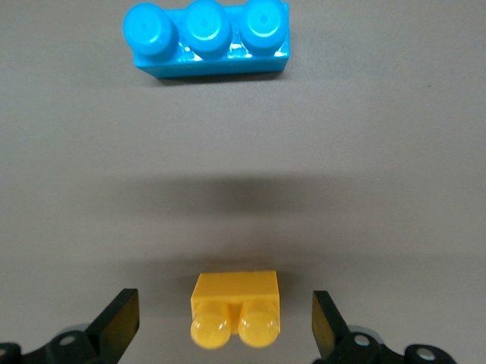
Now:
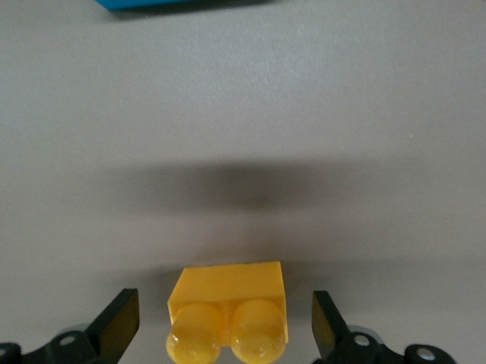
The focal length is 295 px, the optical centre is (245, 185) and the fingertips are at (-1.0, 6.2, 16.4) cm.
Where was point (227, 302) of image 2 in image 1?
[235, 300]
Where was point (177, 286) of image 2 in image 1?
[196, 286]
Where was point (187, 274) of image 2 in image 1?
[204, 278]
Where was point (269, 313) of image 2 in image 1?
[267, 309]
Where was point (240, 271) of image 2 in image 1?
[244, 277]
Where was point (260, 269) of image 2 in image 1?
[260, 276]
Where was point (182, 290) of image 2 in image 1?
[201, 290]
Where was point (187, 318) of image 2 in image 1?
[205, 311]
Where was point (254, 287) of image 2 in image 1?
[256, 290]
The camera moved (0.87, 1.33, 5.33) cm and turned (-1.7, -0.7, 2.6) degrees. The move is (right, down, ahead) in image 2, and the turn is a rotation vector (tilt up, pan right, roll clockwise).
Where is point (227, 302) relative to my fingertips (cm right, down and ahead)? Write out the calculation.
In image 1: (235, 300)
Lens distortion: small
Corrected for the turn = (235, 300) rotated by (1.7, 0.7, -2.6) degrees = (244, 290)
Shift in x = 244 - 227 = 17 px
Pixels from centre = 244 - 245 = -1 px
Depth = (focal length × move right - pixels from centre × move ahead) / shift = (295 × 0.87 - (-1) × 5.33) / 17 = (256.65 - (-5.33)) / 17 = 261.98 / 17 = 15.4 cm
Right of the camera = (x - centre x) × depth / focal length = (227 - 245) × 15.4 / 295 = -0.9 cm
Down from the camera = (y - centre y) × depth / focal length = (302 - 185) × 15.4 / 295 = 6.1 cm
Offset = (right, down, depth) - fingertips = (-0.9, 6.1, 15.4) - (-1.0, 6.2, 16.4) = (0.1, -0.1, -1.0) cm
Between the fingers? yes
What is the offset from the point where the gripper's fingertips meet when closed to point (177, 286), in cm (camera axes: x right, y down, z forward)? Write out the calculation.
In image 1: (196, 286)
Lens distortion: small
Corrected for the turn = (196, 286) rotated by (1.7, 0.7, -2.6) degrees = (205, 278)
Shift in x = 205 - 177 = 28 px
Pixels from centre = 205 - 245 = -40 px
Depth = (focal length × move right - pixels from centre × move ahead) / shift = (295 × 0.87 - (-40) × 5.33) / 28 = (256.65 - (-213.2)) / 28 = 469.85 / 28 = 16.8 cm
Right of the camera = (x - centre x) × depth / focal length = (177 - 245) × 16.8 / 295 = -3.9 cm
Down from the camera = (y - centre y) × depth / focal length = (286 - 185) × 16.8 / 295 = 5.8 cm
Offset = (right, down, depth) - fingertips = (-3.9, 5.8, 16.8) - (-1.0, 6.2, 16.4) = (-2.9, -0.4, 0.4) cm
Between the fingers? maybe
